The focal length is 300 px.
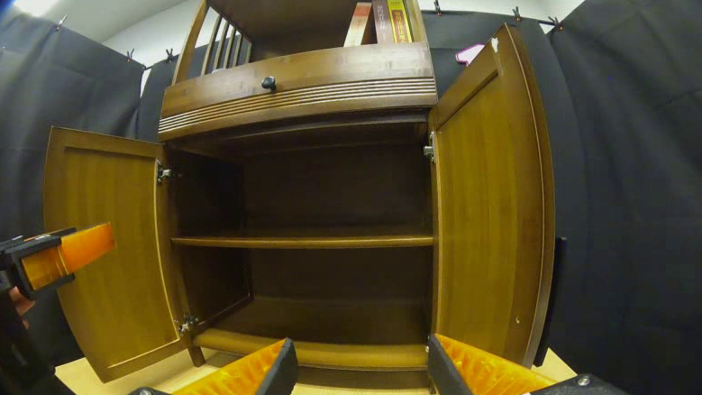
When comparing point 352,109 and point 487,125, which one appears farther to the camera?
point 352,109

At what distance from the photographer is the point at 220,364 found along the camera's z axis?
55.6cm

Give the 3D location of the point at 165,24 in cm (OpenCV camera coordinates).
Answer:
(-115.3, -123.8, 119.6)

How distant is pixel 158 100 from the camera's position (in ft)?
3.860

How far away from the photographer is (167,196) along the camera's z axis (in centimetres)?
54.9

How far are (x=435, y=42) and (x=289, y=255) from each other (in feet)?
3.507

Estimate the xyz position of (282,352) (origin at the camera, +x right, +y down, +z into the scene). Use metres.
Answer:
(-0.035, 0.089, 0.125)

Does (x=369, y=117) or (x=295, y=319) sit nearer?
(x=369, y=117)

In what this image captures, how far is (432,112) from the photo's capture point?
0.423 meters

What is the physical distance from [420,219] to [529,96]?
69.5cm

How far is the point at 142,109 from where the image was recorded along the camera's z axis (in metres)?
1.183

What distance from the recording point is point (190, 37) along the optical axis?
0.579 meters

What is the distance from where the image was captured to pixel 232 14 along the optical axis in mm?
709

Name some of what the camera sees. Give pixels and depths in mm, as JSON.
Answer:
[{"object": "dark knob", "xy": [267, 83], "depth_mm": 458}, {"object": "wooden shoe cabinet", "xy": [305, 91], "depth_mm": 466}]

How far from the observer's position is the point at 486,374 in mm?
86

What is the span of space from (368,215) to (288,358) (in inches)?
28.98

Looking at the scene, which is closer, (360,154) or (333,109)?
(333,109)

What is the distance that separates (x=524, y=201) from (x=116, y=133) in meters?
1.573
